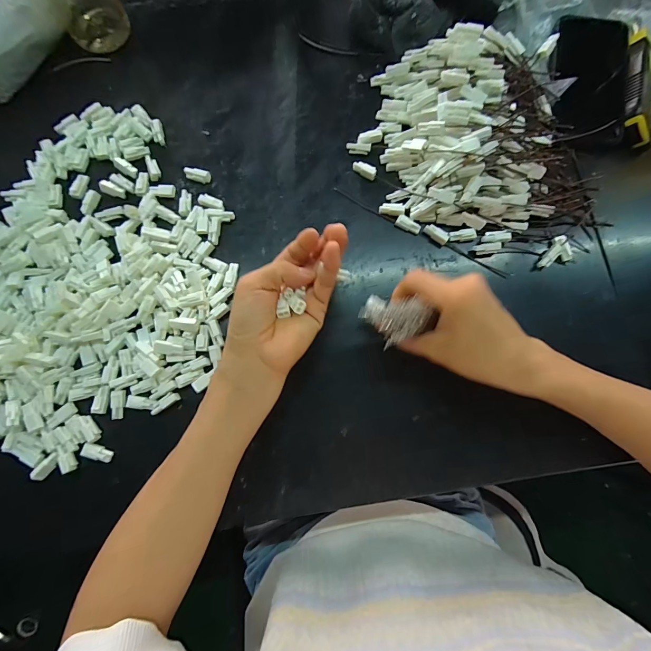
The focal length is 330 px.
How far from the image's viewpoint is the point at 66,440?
0.288m

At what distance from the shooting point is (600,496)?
1074mm

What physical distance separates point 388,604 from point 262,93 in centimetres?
50.0

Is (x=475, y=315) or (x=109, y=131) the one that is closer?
(x=475, y=315)

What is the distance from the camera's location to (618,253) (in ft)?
1.072

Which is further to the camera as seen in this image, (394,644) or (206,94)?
(206,94)

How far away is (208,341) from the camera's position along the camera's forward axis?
12.13 inches

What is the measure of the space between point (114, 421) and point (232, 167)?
0.904 feet

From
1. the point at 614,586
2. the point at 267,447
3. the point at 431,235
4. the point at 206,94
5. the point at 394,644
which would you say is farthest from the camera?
the point at 614,586

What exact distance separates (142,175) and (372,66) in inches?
11.06

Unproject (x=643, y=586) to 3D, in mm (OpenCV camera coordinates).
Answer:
(935, 767, 971)

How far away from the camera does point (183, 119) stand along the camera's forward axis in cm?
36.3

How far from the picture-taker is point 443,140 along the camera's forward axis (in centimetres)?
31.1

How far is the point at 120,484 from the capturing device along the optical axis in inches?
11.48

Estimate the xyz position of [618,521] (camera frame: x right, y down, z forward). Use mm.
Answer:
(915, 613, 1033)

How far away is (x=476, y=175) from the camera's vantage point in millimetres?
306

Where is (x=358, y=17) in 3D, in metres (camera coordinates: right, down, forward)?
(0.036, -0.338, 0.362)

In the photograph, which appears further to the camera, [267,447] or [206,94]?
[206,94]

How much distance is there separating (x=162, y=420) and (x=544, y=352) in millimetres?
322

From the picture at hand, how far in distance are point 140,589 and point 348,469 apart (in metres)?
0.173

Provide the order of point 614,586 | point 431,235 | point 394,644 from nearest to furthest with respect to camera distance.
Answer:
point 394,644 → point 431,235 → point 614,586

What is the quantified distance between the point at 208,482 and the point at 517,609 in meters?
0.243

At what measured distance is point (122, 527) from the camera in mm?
242
